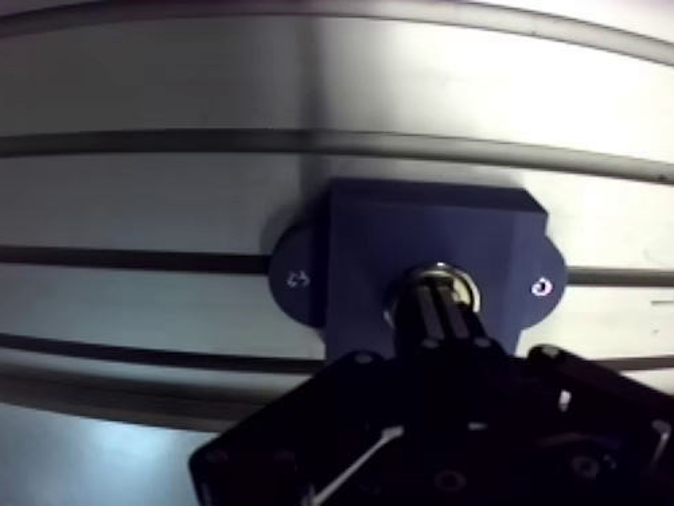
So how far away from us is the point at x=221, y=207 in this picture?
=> 7.6 inches
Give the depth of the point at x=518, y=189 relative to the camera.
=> 7.3 inches
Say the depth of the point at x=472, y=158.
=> 7.3 inches
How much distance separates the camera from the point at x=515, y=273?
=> 7.0 inches
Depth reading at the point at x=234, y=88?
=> 6.8 inches
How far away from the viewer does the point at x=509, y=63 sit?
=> 6.6 inches
